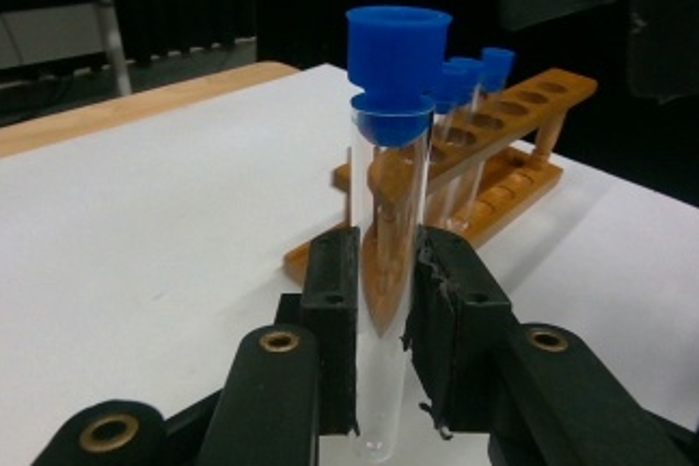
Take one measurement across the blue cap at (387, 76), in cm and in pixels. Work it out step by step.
Physical span ≈ 1.3 cm
Edge pixels: (348, 76), (439, 76)
Span in the image = 439 - 348 = 91 px
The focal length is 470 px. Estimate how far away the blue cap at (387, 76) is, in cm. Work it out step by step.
Distance = focal length · physical span / span in the image = 470 · 1.3 / 91 = 6.7 cm
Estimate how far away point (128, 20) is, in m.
2.015
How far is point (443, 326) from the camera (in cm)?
7.9
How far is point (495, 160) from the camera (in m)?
0.384
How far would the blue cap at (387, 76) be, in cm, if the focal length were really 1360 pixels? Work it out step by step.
Distance = focal length · physical span / span in the image = 1360 · 1.3 / 91 = 19.4 cm
